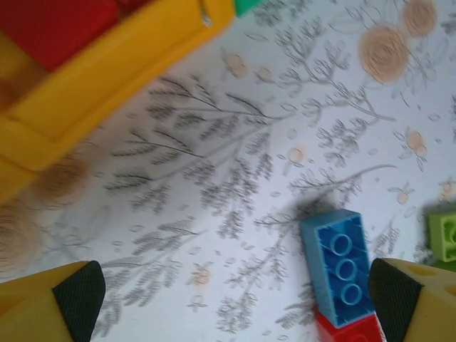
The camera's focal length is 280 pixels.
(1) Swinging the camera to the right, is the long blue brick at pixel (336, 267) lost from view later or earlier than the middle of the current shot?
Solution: later
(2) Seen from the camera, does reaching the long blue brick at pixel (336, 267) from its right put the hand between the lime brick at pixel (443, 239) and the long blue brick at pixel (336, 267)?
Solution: yes
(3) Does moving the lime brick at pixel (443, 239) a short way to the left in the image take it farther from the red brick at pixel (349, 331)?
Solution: no
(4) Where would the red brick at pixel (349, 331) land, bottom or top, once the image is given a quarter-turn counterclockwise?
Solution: top
